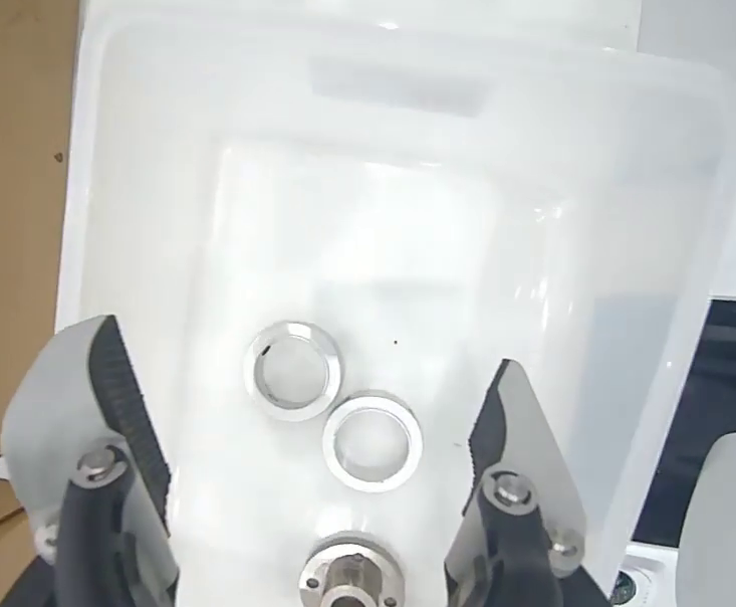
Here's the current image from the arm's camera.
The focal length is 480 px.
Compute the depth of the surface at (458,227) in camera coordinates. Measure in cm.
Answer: 24.0 centimetres
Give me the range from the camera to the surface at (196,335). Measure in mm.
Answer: 248 millimetres
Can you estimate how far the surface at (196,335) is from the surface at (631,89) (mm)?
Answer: 207 millimetres
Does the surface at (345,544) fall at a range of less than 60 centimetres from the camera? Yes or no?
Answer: Yes
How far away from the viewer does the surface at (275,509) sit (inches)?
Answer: 9.8 inches
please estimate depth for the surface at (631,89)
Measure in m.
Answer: 0.148 metres
